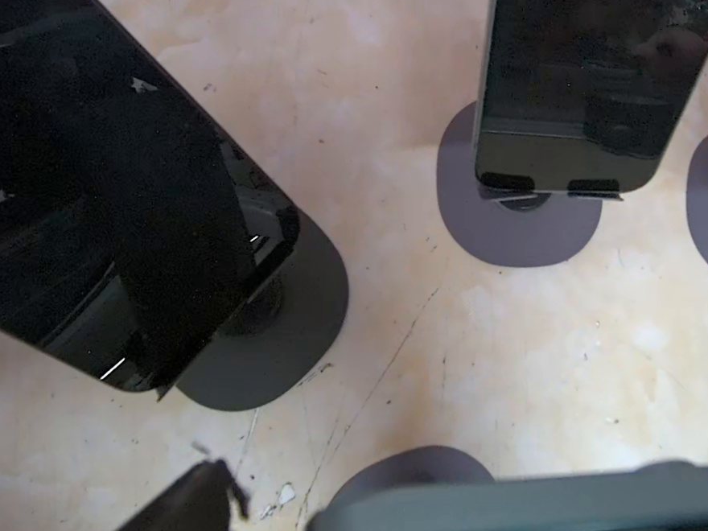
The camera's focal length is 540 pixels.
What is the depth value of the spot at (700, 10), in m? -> 0.132
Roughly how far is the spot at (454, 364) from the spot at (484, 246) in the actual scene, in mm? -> 52
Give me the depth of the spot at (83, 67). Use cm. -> 14.7
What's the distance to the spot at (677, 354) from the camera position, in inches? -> 9.3
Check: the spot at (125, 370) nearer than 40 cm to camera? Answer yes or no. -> yes
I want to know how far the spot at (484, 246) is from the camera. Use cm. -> 25.2
